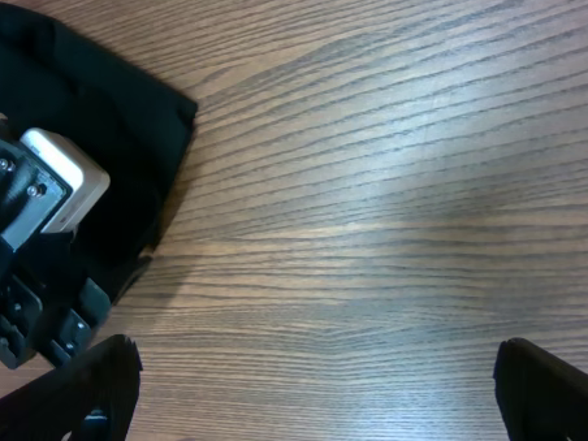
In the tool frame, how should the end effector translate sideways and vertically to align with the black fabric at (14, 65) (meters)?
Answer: 0.234 left / 0.035 up
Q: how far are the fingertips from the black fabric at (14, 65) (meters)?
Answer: 0.355
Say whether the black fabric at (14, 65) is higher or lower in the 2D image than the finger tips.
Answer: higher
